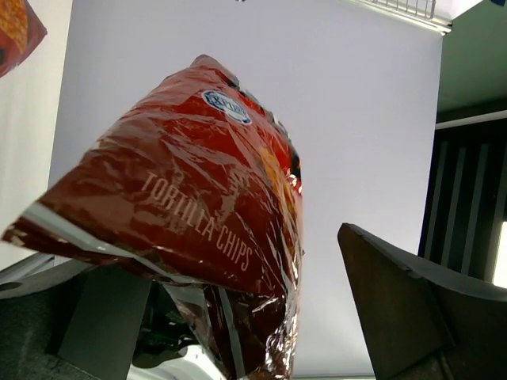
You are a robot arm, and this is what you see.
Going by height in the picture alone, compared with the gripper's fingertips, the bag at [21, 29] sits higher.
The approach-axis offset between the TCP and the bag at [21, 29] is 22 cm.
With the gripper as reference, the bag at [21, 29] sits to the left.
